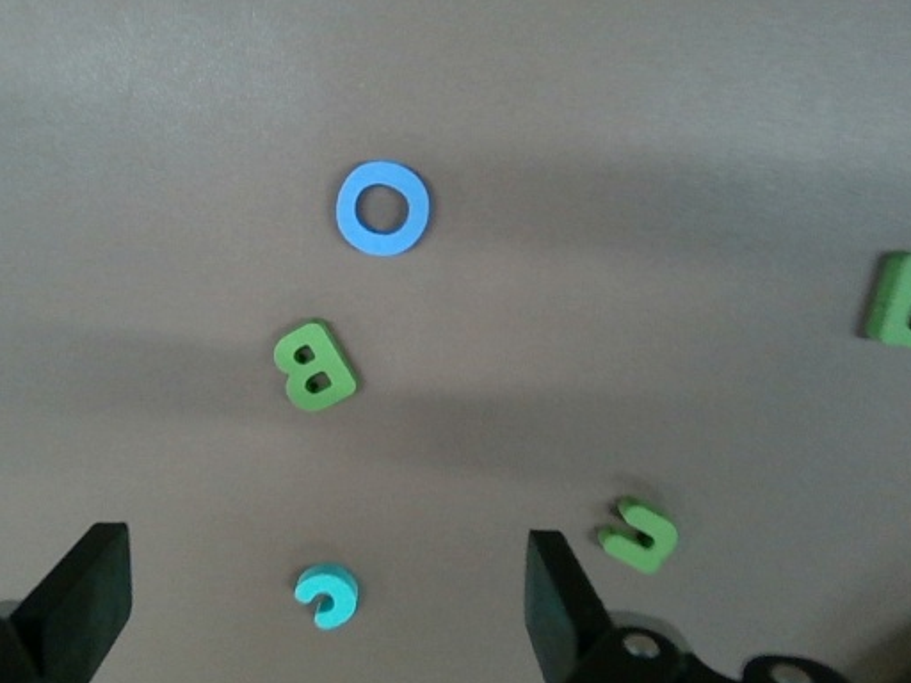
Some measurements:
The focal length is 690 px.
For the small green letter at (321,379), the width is 24mm.
